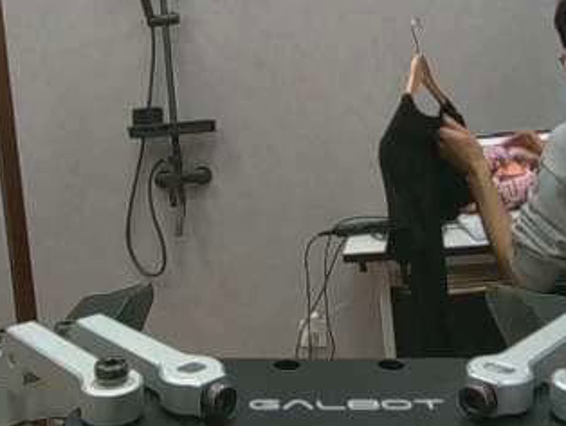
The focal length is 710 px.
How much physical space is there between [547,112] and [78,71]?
1583mm

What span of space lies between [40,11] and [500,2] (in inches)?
61.89

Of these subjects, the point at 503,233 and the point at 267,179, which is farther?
the point at 267,179

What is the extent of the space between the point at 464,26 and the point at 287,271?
996 mm

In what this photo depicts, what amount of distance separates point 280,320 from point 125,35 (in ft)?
3.65

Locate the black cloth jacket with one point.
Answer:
[420,186]

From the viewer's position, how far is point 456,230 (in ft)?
6.43

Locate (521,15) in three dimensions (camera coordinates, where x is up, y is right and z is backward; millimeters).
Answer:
(630, 762, -2194)

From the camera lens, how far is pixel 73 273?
8.337 ft

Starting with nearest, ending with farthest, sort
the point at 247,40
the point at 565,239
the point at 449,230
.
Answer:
1. the point at 565,239
2. the point at 449,230
3. the point at 247,40

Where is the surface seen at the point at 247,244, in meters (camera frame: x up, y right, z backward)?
(-0.102, -0.119, -2.430)

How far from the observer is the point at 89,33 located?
2.42 metres

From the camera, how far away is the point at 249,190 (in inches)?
94.68

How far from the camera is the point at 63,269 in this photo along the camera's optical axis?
2.55 metres

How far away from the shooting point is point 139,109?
2.31 meters

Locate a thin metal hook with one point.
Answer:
(417,29)

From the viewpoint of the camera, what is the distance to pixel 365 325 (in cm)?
239.5

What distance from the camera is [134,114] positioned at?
90.89 inches

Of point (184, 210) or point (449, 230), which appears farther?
point (184, 210)
